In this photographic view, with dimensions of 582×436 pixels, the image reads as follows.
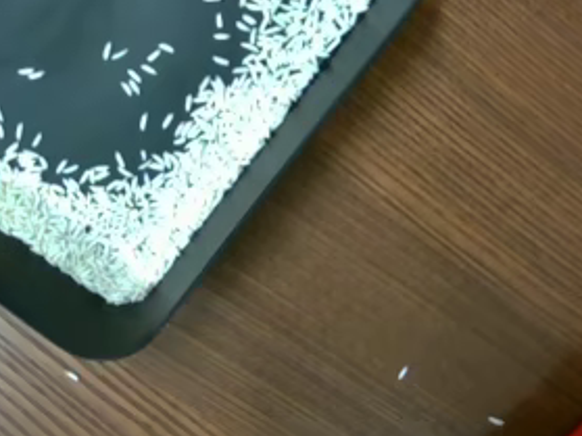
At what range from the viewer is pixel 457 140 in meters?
0.264

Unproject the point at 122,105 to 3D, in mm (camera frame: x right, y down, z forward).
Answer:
(-64, -42, 253)

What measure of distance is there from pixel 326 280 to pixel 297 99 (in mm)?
72

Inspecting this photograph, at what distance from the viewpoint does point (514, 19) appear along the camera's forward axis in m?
0.256

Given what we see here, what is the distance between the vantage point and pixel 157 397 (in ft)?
0.926

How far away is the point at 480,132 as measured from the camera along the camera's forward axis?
0.864 feet

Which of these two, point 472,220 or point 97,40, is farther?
point 472,220

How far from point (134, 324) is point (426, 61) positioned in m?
0.147

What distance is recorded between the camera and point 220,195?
261 millimetres

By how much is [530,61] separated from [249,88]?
0.101 meters

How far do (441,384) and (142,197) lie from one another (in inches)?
5.63

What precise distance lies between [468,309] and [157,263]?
12.4cm

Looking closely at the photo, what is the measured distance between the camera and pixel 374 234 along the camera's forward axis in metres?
0.270

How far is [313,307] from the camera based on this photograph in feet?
0.904

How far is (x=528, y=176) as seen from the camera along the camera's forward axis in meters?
0.267

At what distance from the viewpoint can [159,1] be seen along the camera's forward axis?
0.809 feet

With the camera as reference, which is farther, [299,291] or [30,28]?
[299,291]

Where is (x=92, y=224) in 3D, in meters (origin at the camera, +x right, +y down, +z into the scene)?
(-0.079, 0.002, 0.262)

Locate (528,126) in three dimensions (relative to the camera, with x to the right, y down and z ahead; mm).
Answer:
(86, -33, 263)

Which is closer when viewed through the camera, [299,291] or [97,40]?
[97,40]

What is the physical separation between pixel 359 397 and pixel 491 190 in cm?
9.8
